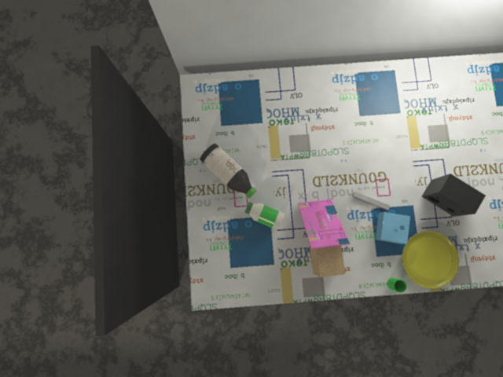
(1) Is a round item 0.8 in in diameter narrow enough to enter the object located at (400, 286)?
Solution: Yes.
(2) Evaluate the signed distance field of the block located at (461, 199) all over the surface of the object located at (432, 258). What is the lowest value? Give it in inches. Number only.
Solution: 2.4
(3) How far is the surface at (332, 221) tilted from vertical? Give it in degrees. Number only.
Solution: 46
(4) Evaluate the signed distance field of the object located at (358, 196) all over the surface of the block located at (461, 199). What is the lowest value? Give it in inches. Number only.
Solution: 3.7
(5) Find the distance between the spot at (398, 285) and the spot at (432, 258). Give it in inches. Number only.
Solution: 4.6
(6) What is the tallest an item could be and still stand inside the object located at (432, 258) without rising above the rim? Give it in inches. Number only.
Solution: 0.4
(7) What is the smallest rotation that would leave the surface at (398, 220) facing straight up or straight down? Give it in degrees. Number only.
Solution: 0
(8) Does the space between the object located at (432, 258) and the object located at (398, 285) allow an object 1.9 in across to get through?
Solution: No.
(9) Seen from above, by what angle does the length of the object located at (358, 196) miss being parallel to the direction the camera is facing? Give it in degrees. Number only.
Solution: 70
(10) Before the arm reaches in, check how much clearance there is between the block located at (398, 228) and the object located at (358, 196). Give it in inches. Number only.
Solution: 0.4
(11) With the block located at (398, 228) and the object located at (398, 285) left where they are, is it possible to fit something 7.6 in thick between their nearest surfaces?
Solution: No.
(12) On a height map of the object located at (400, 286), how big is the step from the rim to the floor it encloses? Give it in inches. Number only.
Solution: 1.8
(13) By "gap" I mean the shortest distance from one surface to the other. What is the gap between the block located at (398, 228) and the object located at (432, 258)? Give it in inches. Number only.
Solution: 0.3
